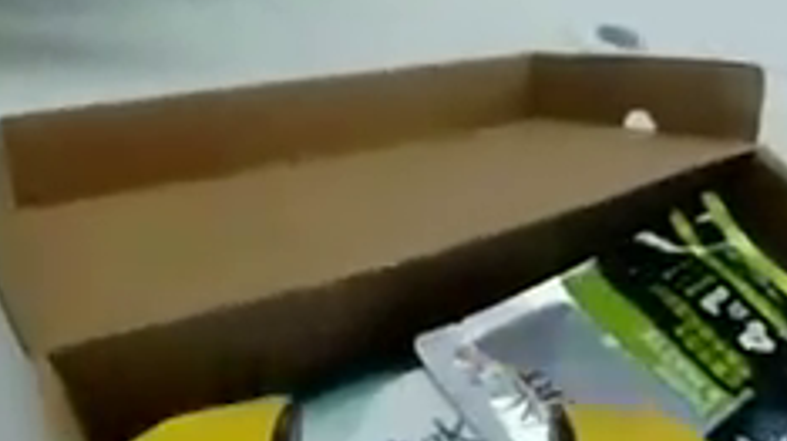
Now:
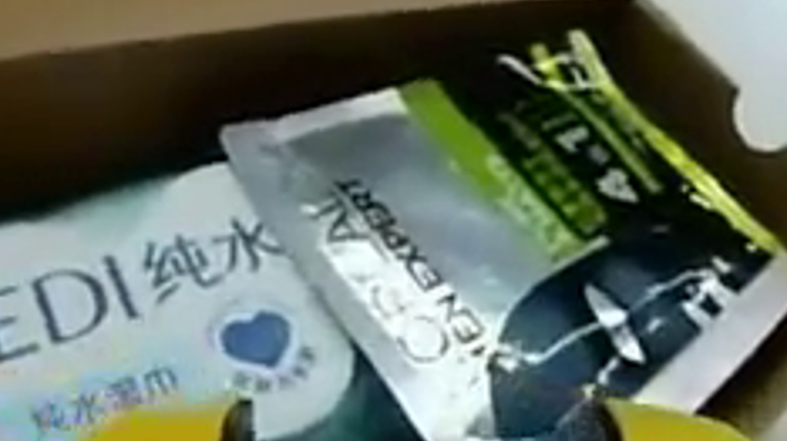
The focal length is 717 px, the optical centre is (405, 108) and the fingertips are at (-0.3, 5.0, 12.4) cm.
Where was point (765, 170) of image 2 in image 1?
out of view
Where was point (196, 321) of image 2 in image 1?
out of view
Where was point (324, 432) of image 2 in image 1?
out of view
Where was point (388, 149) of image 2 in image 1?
[558, 336]
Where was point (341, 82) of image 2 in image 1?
[511, 278]
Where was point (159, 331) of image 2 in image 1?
out of view
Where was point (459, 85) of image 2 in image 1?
[612, 265]
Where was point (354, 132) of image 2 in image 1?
[528, 325]
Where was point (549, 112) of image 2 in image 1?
[692, 277]
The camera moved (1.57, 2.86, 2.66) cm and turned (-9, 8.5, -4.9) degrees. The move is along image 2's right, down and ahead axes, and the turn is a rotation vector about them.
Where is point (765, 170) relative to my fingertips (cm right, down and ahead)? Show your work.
In image 1: out of view, so can't triangulate
Depth ≈ 24.7 cm
Right of the camera ≈ 13.6 cm
Down from the camera ≈ 2.3 cm
From the fingertips = (right, down, depth) - fingertips = (13.6, 2.3, 24.7) - (-0.3, 5.0, 12.4) = (13.9, -2.7, 12.3) cm
Would the fingertips close on that exact spot? no
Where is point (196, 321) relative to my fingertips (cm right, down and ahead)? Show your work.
In image 1: out of view, so can't triangulate
Depth ≈ 14.8 cm
Right of the camera ≈ -4.6 cm
Down from the camera ≈ 4.7 cm
From the fingertips = (right, down, depth) - fingertips = (-4.6, 4.7, 14.8) - (-0.3, 5.0, 12.4) = (-4.3, -0.3, 2.4) cm
Would the fingertips close on that exact spot? no
